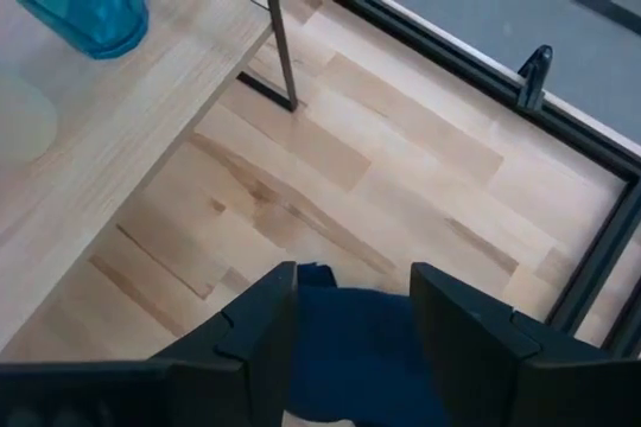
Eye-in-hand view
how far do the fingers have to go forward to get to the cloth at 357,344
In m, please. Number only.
0.193
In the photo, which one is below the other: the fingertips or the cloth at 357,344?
the cloth at 357,344
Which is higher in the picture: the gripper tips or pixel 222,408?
the gripper tips
